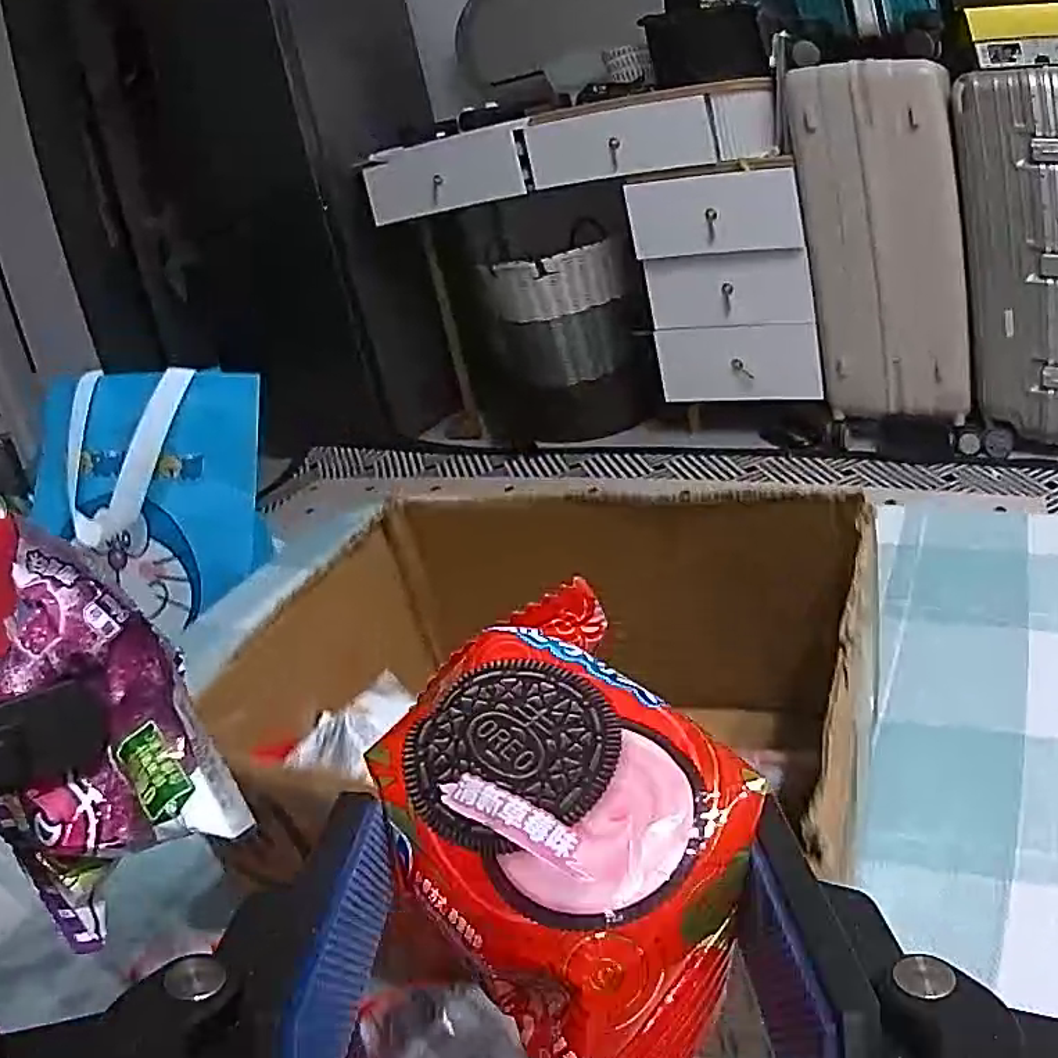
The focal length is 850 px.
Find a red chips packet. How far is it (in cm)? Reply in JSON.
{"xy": [581, 827], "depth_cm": 9.6}
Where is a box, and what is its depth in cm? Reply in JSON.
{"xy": [735, 602], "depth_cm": 31.0}
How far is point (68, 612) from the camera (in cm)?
16.8
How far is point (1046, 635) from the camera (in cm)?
34.6
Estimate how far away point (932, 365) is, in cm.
150.8
